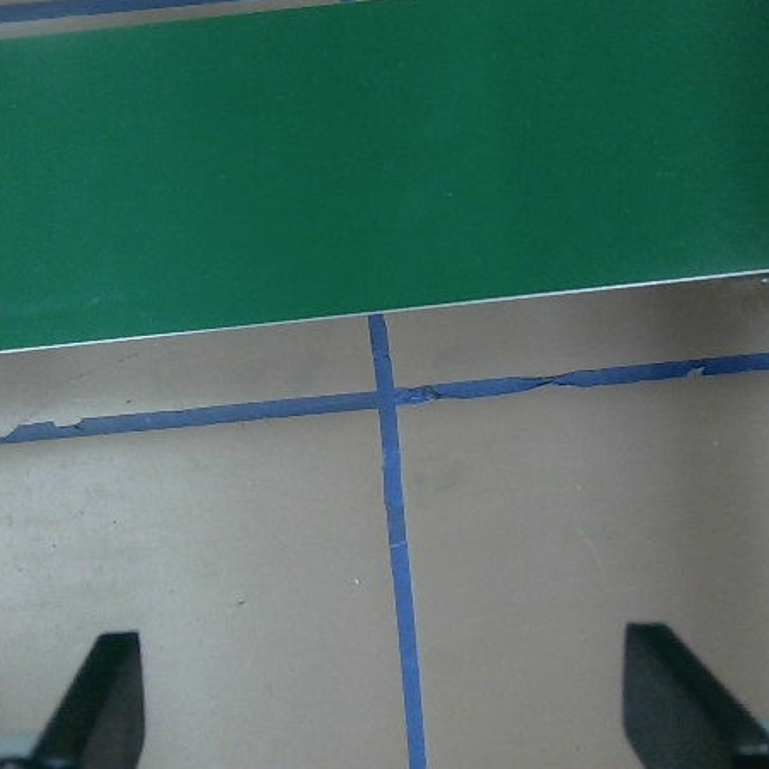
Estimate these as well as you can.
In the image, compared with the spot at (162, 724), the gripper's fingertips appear higher.
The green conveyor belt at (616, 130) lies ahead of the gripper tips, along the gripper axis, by 239 millimeters.
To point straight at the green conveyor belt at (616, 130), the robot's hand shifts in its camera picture up.
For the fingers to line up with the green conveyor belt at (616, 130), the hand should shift 130 millimeters right.
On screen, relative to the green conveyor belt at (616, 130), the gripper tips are lower.
